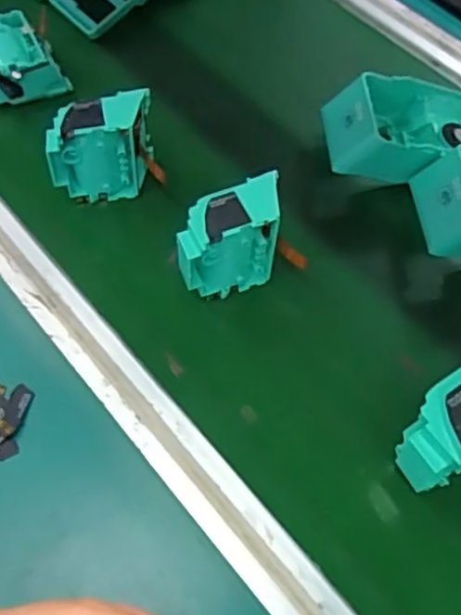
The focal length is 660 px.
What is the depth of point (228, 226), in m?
0.442
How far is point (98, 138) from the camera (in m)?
0.486
